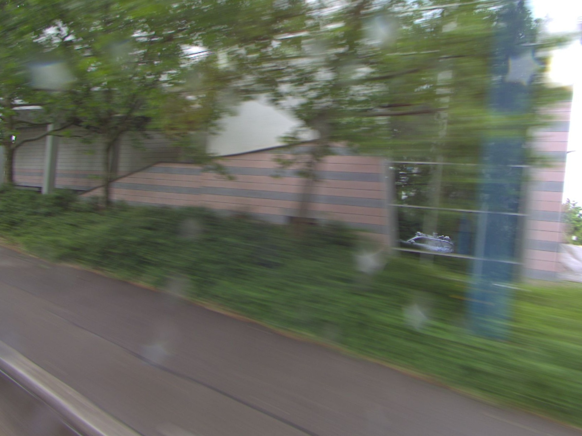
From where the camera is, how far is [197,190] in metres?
14.6

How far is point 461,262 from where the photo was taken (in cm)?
1003

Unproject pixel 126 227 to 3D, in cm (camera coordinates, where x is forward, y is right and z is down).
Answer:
(693, -312, 18)

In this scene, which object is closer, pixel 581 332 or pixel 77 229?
pixel 581 332

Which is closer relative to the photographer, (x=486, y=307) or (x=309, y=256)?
(x=486, y=307)

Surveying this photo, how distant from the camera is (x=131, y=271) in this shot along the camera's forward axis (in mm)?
6204

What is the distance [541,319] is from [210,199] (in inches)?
429

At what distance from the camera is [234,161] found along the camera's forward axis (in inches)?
510

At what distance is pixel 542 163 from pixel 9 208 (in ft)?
40.5

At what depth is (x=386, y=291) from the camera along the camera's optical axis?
4.59 metres

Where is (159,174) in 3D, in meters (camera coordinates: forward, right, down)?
(15.44, -5.56, -1.78)

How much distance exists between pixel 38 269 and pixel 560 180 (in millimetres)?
11842

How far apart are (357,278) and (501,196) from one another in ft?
6.32

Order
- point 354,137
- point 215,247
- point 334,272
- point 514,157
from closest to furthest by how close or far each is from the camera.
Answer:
point 514,157 < point 354,137 < point 334,272 < point 215,247

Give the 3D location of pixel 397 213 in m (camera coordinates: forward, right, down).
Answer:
(11.22, 3.37, -0.12)

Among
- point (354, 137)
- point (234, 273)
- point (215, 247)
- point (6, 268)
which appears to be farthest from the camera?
point (6, 268)

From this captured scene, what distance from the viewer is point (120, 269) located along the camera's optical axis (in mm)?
6357

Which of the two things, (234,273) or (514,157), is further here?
(234,273)

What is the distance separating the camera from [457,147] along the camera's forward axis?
3.52m

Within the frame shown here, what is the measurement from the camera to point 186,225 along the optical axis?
646cm

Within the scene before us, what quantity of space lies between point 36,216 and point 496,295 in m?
10.3

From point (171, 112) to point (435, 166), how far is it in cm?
364

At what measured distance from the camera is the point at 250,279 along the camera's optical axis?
17.8 ft
